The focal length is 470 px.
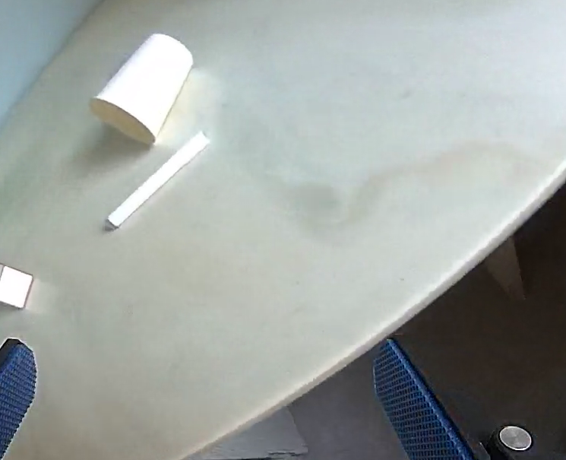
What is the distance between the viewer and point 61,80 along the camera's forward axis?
624mm

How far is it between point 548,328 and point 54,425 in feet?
2.88

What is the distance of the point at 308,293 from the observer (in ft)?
0.90

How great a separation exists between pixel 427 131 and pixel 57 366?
14.23 inches

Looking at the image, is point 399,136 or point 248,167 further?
point 248,167

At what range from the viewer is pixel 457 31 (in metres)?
0.28

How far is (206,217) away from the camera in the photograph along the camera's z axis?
0.34 m

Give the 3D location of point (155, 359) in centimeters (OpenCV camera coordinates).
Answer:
(-9.0, 9.4, 31.9)

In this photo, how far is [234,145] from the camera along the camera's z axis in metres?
0.36

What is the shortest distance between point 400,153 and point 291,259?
9.4 cm

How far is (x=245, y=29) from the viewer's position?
407 millimetres

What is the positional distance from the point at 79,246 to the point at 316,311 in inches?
10.65

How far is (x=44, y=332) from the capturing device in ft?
1.33

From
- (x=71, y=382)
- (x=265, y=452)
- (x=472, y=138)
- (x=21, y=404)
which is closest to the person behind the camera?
(x=21, y=404)

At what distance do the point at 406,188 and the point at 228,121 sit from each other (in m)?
0.17

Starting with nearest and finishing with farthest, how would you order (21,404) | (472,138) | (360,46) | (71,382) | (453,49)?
(21,404)
(472,138)
(453,49)
(360,46)
(71,382)

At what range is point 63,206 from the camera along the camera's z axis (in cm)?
47.1

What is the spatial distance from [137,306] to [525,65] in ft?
1.07

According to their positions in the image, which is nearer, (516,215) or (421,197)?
(516,215)

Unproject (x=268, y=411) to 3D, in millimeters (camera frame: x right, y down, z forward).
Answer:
(-6, 109, 265)

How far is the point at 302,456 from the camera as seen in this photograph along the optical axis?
992 millimetres

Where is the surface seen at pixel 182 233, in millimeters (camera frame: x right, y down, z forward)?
(-77, 3, 351)

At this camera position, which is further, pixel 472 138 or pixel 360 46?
pixel 360 46
